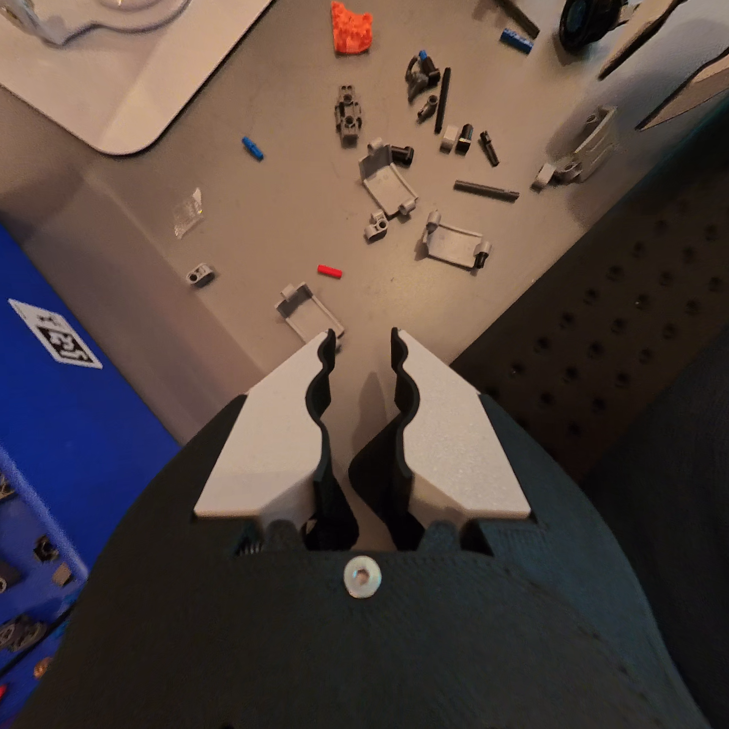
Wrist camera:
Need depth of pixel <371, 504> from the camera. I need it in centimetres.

around 17.0 centimetres

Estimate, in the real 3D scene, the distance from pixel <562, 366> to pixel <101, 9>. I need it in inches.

around 15.0 inches

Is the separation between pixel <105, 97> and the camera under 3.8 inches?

no

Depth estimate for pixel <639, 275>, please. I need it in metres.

around 0.184 metres

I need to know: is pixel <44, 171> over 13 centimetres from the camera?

yes

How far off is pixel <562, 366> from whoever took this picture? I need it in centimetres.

around 17.8 centimetres

